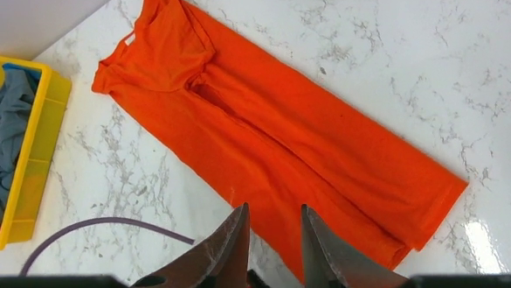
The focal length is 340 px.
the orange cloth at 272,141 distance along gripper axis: 0.246 metres
